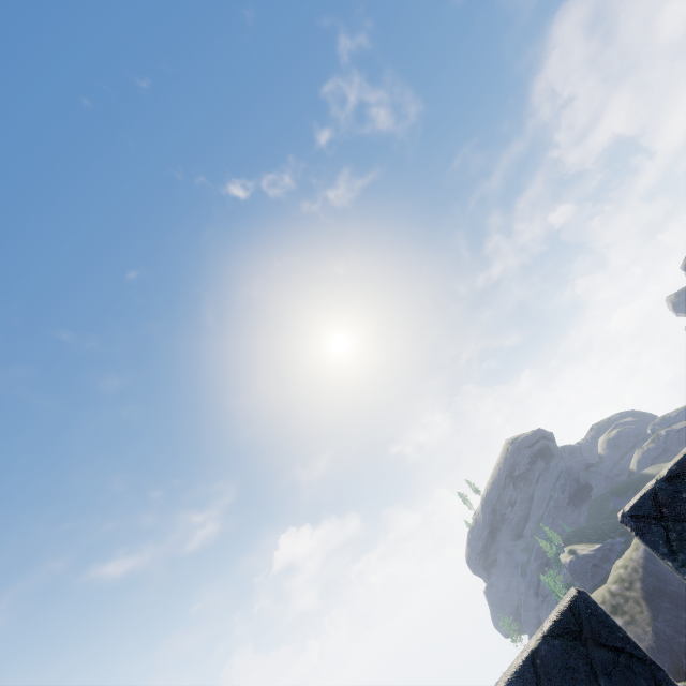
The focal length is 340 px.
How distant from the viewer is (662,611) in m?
74.1

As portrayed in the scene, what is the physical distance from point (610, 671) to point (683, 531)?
4.57 ft

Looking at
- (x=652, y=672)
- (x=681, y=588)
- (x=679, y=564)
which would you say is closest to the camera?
(x=652, y=672)

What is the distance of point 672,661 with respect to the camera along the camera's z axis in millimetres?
67312

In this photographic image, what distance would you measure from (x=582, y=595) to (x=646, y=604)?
115m

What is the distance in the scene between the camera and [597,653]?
1.54 meters

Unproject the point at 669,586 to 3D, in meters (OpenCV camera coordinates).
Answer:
(73.57, 54.96, 77.31)

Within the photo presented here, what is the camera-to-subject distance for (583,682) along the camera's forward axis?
1463 mm

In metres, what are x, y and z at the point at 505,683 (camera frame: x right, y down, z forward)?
(0.69, 1.44, 1.45)

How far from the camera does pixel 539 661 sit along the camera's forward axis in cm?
150

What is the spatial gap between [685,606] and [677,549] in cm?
11482

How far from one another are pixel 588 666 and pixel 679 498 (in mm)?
1547

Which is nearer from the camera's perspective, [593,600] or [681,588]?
[593,600]

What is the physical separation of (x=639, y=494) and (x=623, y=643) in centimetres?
130

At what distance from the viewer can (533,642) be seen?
5.17 ft

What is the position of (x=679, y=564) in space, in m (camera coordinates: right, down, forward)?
(2.22, 1.46, 2.27)

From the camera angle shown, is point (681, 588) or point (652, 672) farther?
point (681, 588)

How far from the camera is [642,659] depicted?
1.54m

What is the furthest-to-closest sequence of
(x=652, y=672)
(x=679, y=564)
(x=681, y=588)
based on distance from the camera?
(x=681, y=588) → (x=679, y=564) → (x=652, y=672)

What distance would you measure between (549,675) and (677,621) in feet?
374

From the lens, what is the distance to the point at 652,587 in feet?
258

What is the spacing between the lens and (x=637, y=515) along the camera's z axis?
96.3 inches
